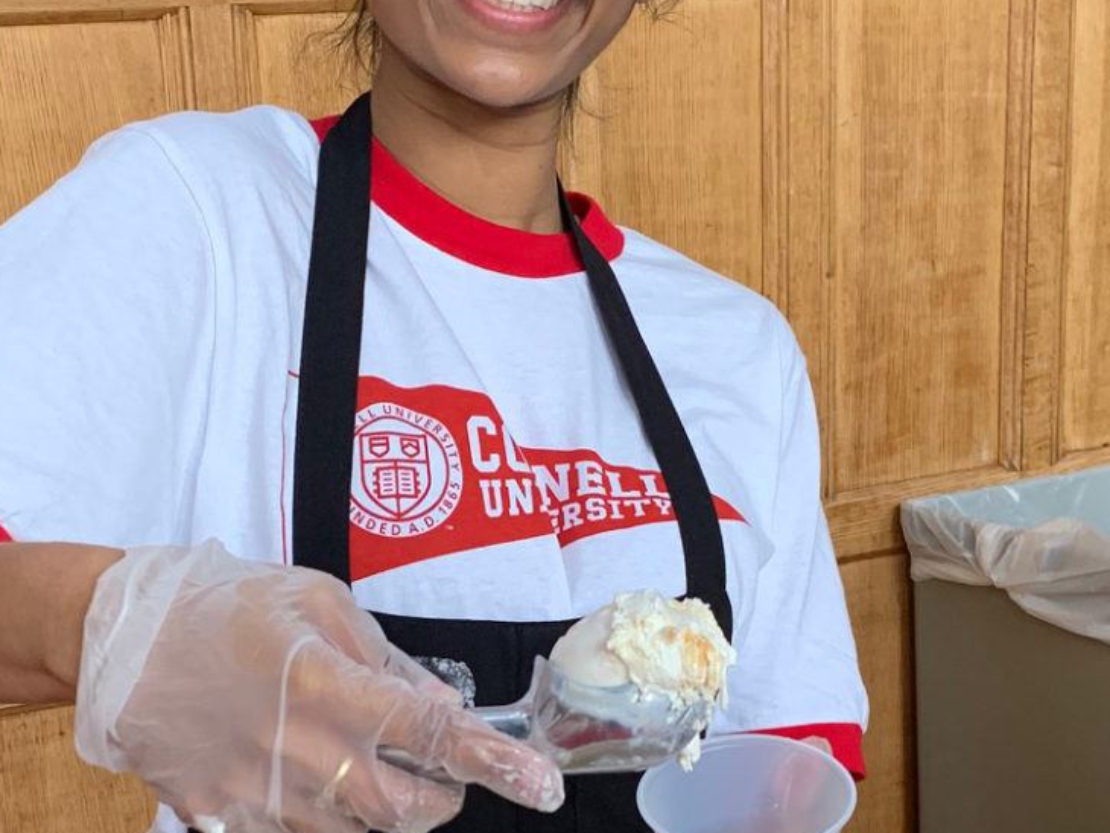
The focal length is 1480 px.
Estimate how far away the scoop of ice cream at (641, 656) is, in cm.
77.6
